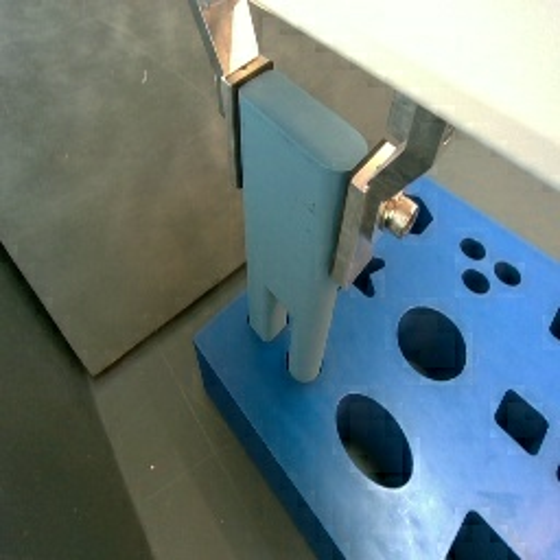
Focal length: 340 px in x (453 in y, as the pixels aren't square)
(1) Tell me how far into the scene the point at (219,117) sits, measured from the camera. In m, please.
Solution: Somewhere near 0.287 meters.
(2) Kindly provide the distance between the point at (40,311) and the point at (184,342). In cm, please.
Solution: Somewhere around 11.1 centimeters.
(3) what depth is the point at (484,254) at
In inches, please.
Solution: Somewhere near 10.8 inches.
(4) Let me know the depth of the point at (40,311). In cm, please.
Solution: It's 26.1 centimeters away.
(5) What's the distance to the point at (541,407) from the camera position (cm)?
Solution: Depth: 20.7 centimeters.
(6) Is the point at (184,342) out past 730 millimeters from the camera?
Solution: No.
